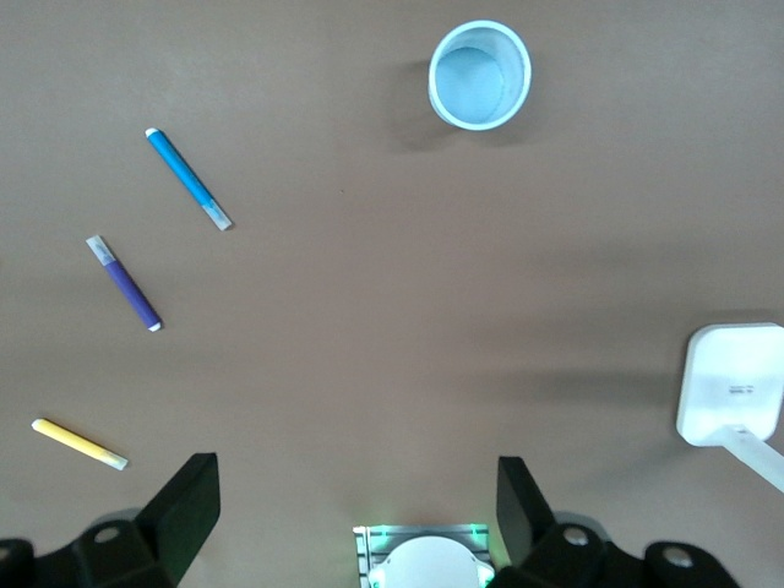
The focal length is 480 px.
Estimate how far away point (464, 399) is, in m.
0.624
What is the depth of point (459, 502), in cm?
67.6
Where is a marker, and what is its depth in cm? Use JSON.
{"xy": [156, 137], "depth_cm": 51.8}
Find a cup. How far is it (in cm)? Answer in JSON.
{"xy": [480, 64], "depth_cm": 49.5}
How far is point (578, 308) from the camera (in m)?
0.581
